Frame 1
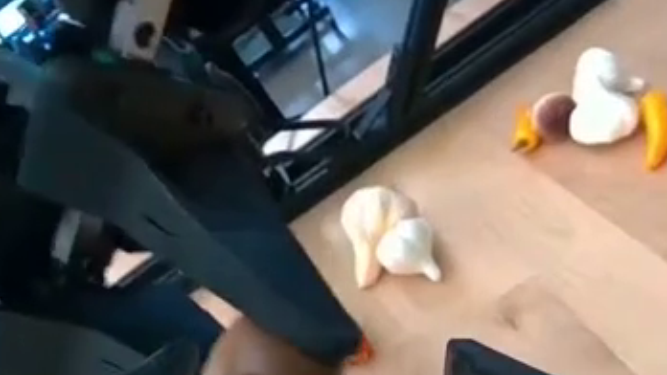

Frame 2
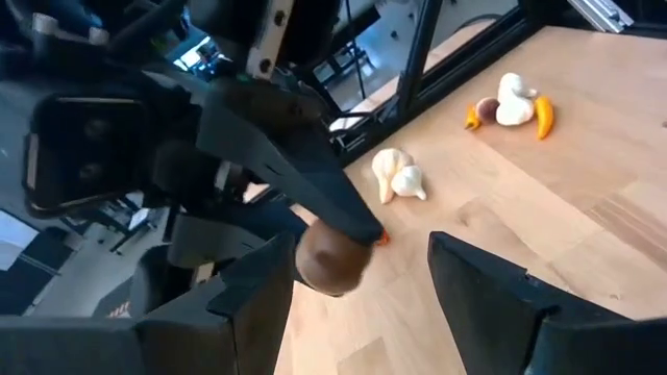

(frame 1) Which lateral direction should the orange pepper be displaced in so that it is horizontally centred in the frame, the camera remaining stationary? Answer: left
